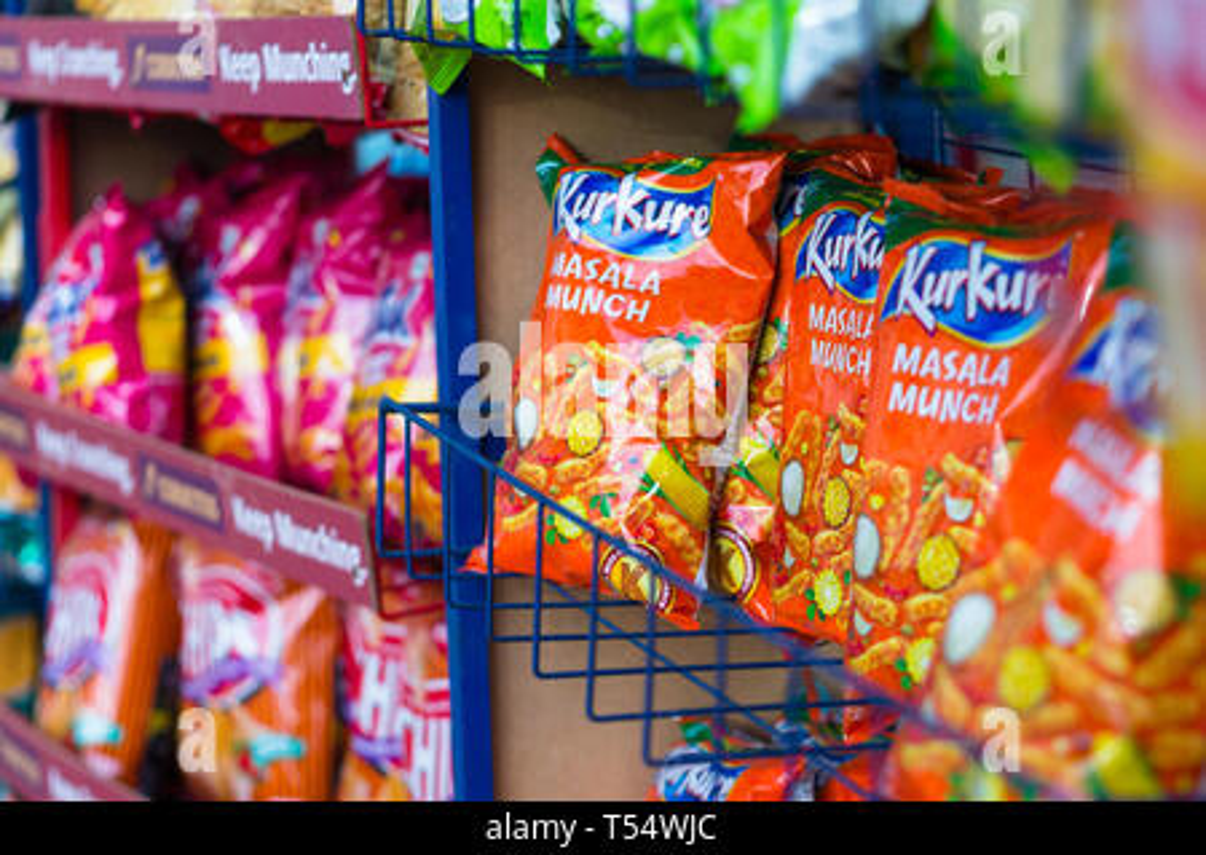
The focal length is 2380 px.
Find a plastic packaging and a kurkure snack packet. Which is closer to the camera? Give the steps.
Plastic packaging: at (636, 368), depth ≈ 112.3 cm
Kurkure snack packet: at (955, 398), depth ≈ 96.3 cm
Compare the depths: 96.3 < 112.3
Answer: kurkure snack packet
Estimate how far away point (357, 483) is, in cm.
143.0
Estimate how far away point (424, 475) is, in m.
1.357
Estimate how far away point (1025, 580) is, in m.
0.863
